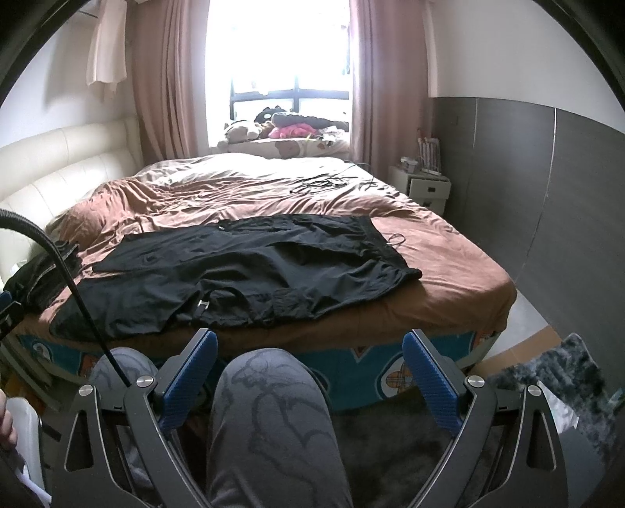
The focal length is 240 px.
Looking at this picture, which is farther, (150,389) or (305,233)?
(305,233)

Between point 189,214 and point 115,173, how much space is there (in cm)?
117.2

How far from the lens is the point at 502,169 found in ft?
3.74

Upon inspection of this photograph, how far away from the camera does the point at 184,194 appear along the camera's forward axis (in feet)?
3.56

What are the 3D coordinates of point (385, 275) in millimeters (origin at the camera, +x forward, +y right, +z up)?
(496, 155, -18)

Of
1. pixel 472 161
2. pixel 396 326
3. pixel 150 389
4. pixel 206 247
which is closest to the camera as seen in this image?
pixel 150 389

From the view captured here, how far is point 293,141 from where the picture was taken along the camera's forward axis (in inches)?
72.36

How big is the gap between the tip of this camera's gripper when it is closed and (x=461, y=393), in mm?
82

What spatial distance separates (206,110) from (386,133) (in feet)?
4.94

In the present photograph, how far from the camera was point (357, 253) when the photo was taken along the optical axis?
0.57 m

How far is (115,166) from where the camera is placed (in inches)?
49.79

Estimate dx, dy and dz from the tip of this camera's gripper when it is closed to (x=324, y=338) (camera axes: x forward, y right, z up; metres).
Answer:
(0.310, 0.024, -0.096)

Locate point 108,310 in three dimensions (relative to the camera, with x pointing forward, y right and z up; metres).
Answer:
(0.379, -0.430, -0.093)

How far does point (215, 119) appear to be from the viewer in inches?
73.32

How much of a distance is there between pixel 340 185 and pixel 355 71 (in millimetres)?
1299

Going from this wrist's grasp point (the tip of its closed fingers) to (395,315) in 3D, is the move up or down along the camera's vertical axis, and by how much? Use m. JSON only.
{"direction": "down", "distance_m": 0.055}

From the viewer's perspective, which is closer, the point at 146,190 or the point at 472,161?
the point at 146,190

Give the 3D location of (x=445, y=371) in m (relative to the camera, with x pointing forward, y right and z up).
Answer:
(0.078, 0.051, -0.040)

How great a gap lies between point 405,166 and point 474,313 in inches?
59.79

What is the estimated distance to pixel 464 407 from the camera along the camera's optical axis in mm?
62

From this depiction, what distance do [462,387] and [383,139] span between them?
6.891ft

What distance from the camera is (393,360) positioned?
0.51m

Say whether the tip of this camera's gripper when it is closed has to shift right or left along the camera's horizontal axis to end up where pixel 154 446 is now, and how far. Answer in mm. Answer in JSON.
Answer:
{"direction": "left", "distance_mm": 43}

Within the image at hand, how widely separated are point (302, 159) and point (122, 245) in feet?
4.82

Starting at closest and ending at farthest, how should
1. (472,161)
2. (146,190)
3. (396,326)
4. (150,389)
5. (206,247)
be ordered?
(150,389) → (396,326) → (206,247) → (146,190) → (472,161)

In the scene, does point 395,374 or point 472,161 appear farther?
point 472,161

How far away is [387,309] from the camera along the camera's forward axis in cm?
44.3
